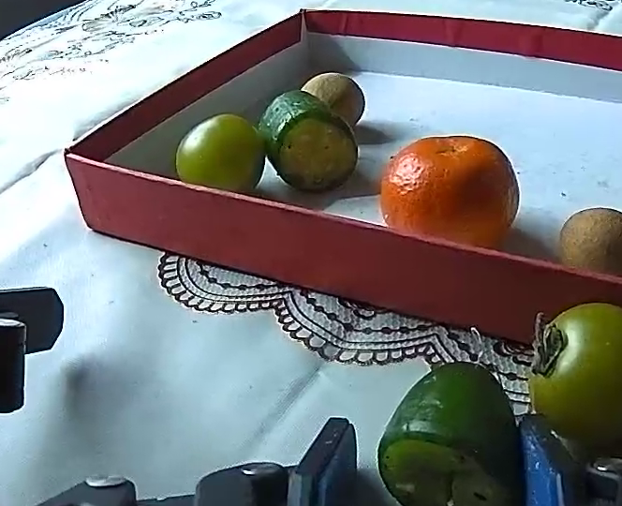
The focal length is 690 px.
The spot at pixel (341,0) has a depth from the camera of 51.2cm.
In camera coordinates, the spot at pixel (185,228) has a depth of 23.8cm.
Measured in 3D, the distance from the spot at pixel (145,177) to the spot at pixel (90,298) is 4.7cm.
From the viewpoint of this photo, the spot at pixel (252,20) is 50.7cm away.
The camera sees the spot at pixel (90,298) at a depth of 23.9cm.
